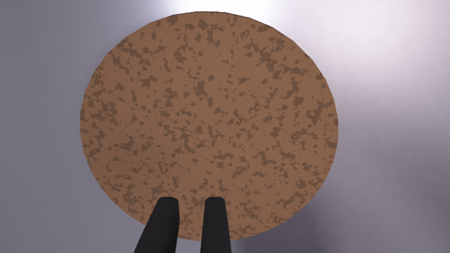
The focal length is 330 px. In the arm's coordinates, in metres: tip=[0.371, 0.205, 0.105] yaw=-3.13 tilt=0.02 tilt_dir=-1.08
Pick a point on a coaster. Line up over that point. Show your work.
Coaster: pixel (209, 122)
Spot straight below the gripper: (200, 156)
Offset right in the picture ≈ 0.004 m
Offset up in the picture ≈ 0.015 m
Picture right, in the arm's axes = (cos(yaw), sin(yaw)) = (cos(-3.13), sin(-3.13)) = (-1.000, -0.012)
Picture up, in the arm's axes = (-sin(yaw), cos(yaw)) = (0.012, -1.000)
Move = offset right * picture right + offset up * picture up = 0.004 * (-1.000, -0.012) + 0.015 * (0.012, -1.000) = (-0.004, -0.015) m
Target = tip + move = (0.371, 0.205) + (-0.004, -0.015) = (0.367, 0.190) m
Distance to move = sqrt((-0.004)^2 + (-0.015)^2) = 0.016 m
Lined up to begin with (within 0.02 m)? 0.016 < 0.02, so yes
